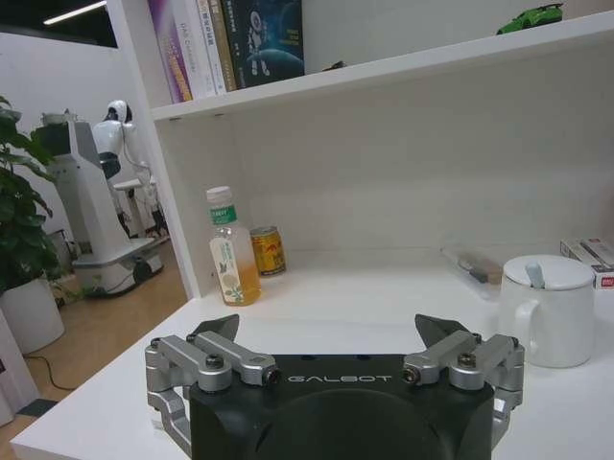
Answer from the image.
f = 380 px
The white mug at pixel x=549, y=309 lies at a distance from point x=230, y=29 of about 56.6 centimeters.
Point x=340, y=98 appears at a camera distance of 72.9 centimeters.
The direct distance between point x=3, y=180 and point x=340, y=98 works out to 208.6 centimeters.
Measured from the camera, point x=63, y=430 is 42.2 centimeters away.
Of the white mug at pixel x=549, y=309 and point x=90, y=193, the shallower in depth is the white mug at pixel x=549, y=309.
